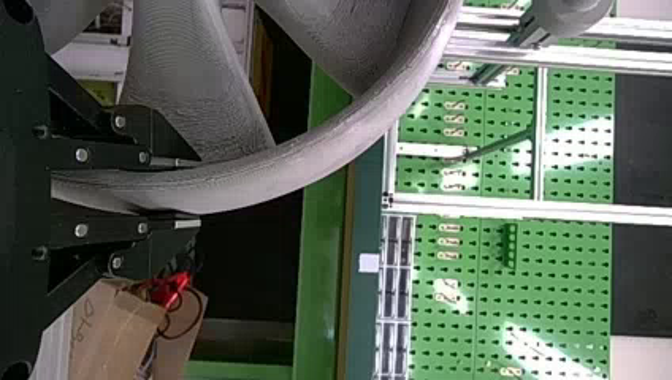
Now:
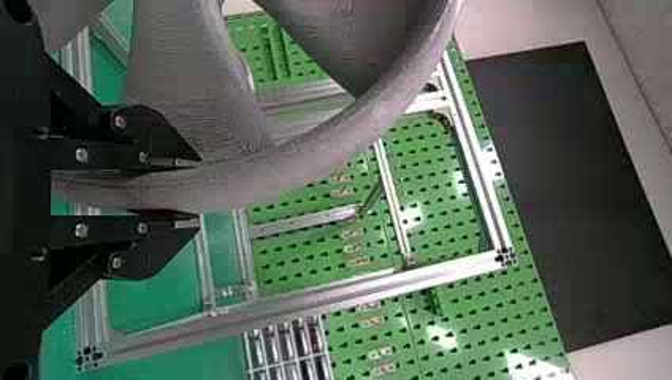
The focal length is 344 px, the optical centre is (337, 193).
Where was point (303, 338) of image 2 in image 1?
[395, 250]
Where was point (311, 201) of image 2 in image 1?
[421, 133]
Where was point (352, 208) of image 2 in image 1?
[459, 150]
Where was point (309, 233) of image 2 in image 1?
[413, 162]
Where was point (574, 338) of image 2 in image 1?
[619, 324]
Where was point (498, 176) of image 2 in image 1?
[606, 159]
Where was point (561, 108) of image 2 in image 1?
out of view
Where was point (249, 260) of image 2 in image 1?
hidden
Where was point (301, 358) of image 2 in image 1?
[390, 266]
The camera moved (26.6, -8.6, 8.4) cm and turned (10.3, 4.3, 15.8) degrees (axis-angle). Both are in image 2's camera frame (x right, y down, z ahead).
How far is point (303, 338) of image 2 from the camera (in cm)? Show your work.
Same point in image 1: (395, 250)
Lens distortion: small
Corrected for the turn = (395, 250) rotated by (-10.3, -4.3, -15.8) degrees = (393, 299)
Disparity in x = 393 - 303 = 90 px
Pixels from centre = 393 - 337 = 56 px
Depth = (focal length * move right - pixels from centre * move ahead) / disparity = (344 * 26.6 - 56 * 8.4) / 90 = (9150.4 - 470.4) / 90 = 8680 / 90 = 96.4 cm
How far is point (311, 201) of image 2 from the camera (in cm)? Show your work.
Same point in image 1: (421, 133)
Lens distortion: small
Corrected for the turn = (421, 133) rotated by (-10.3, -4.3, -15.8) degrees = (383, 179)
Disparity in x = 383 - 311 = 72 px
Pixels from centre = 383 - 337 = 46 px
Depth = (focal length * move right - pixels from centre * move ahead) / disparity = (344 * 26.6 - 46 * 8.4) / 72 = (9150.4 - 386.4) / 72 = 8764 / 72 = 121.7 cm
